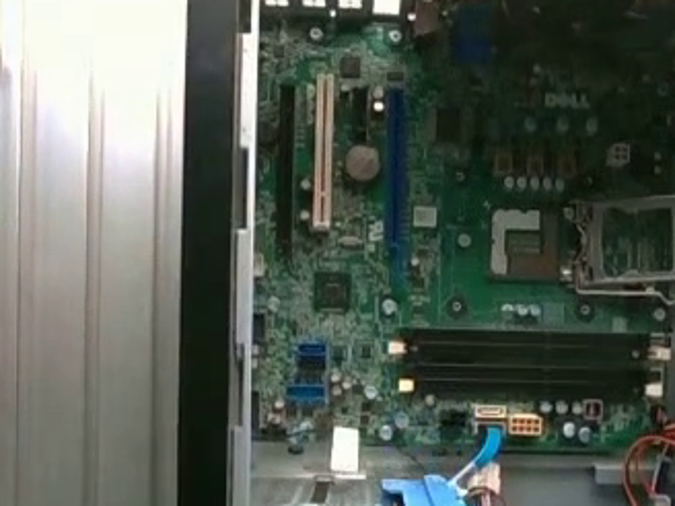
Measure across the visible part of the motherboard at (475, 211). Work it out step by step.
Actual size ≈ 22.9 cm
Endpoints: (469, 444), (481, 45)
Size in the image = √((481 − 469)² + (444 − 45)²) = 399 px
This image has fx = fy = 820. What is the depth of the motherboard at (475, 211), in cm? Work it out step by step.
Distance from the camera = focal length × actual size / size in the image = 820 × 22.9 / 399 = 47.1 cm
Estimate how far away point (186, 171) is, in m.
0.307
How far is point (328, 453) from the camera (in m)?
0.475
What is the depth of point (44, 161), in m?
0.474
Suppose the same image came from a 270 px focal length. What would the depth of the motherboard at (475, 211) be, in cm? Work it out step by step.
Distance from the camera = focal length × actual size / size in the image = 270 × 22.9 / 399 = 15.5 cm
